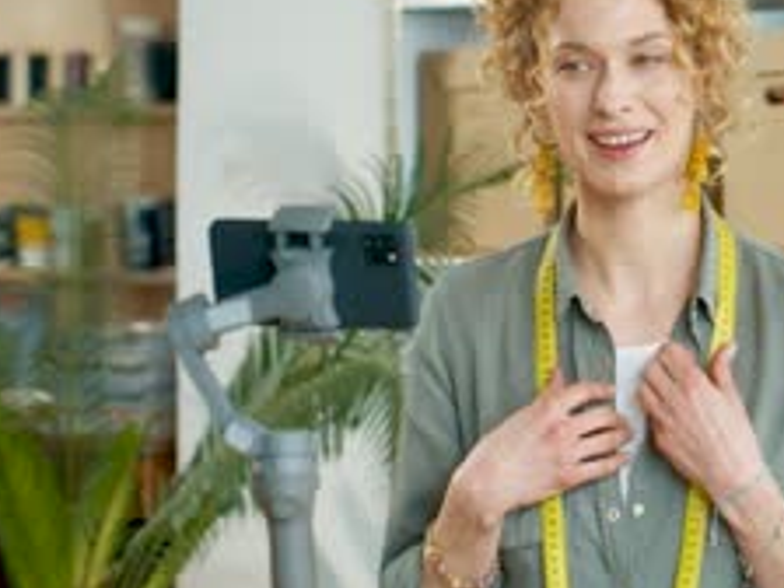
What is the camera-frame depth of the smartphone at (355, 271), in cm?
203.9
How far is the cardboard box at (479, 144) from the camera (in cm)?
503.9
